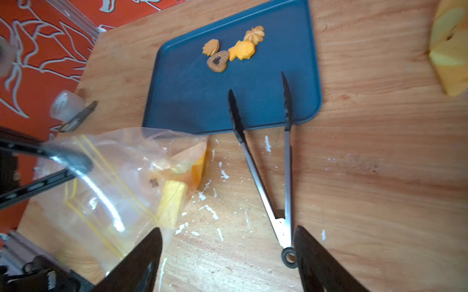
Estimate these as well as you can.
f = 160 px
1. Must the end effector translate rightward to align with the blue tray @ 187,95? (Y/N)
N
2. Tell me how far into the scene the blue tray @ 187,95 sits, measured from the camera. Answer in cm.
37.8 centimeters
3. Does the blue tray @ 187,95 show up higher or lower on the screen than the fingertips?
higher
